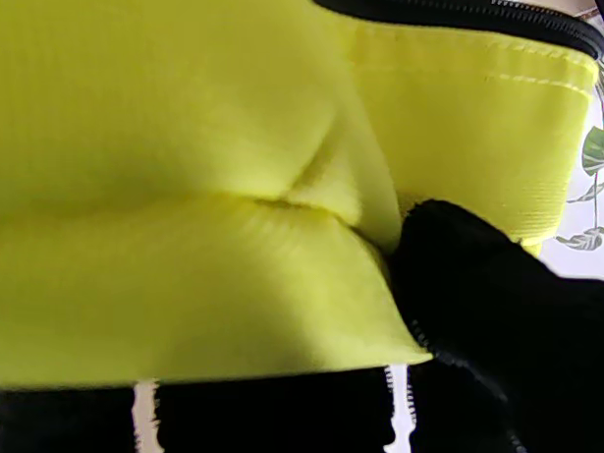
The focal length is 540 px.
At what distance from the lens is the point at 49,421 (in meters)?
0.090

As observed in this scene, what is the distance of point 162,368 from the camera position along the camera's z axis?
0.078m

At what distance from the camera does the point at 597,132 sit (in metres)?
0.849

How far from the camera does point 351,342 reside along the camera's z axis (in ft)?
0.271

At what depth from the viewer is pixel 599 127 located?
852mm

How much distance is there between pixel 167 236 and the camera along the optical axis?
75 mm
